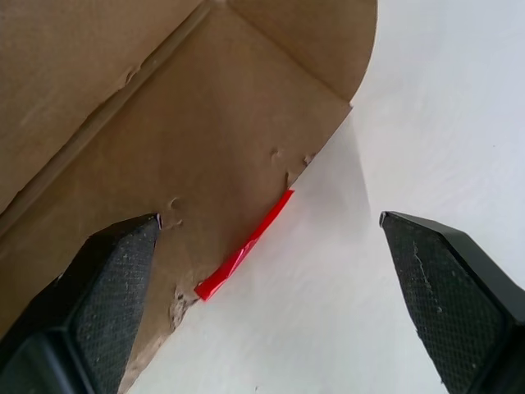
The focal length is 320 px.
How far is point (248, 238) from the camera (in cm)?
11.2
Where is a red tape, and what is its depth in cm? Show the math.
Pixel: (205, 289)
Edge pixels: (199, 296), (285, 205)
Apparent size = sqrt((285 - 199)^2 + (296 - 205)^2) = 125 px
Real size: about 4.3 cm
Distance = focal length * real size / apparent size = 320 * 4.3 / 125 = 11.0 cm
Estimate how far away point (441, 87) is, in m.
0.131
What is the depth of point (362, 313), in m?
0.114
